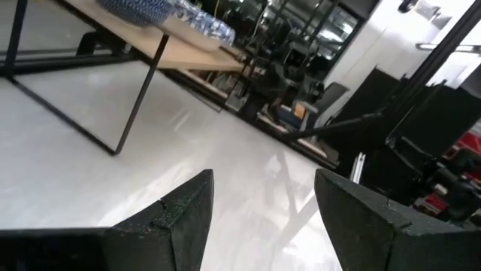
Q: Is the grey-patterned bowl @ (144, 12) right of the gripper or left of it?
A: left
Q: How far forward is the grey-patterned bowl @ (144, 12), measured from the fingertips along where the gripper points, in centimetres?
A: about 26.7 centimetres
